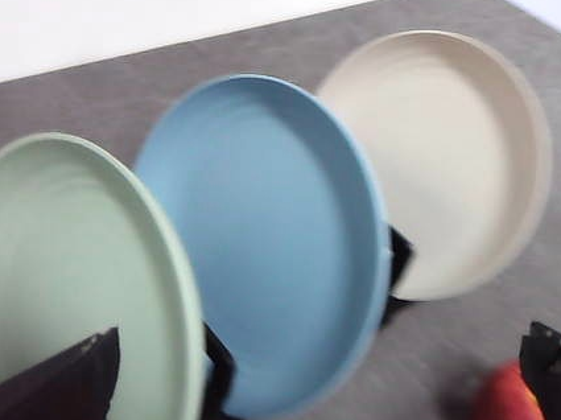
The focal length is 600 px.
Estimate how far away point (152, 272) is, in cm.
29.9
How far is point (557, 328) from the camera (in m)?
0.518
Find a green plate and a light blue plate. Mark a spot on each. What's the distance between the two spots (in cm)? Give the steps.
Green plate: pixel (60, 252), depth ≈ 34.4 cm
Light blue plate: pixel (263, 182), depth ≈ 37.6 cm
Offset across the image ≈ 12.1 cm
Depth offset = 37.6 − 34.4 = 3.2 cm
Distance = √(offset across the image² + depth offset²) = √(12.1² + 3.2²) = 12.5 cm
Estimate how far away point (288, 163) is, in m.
0.362
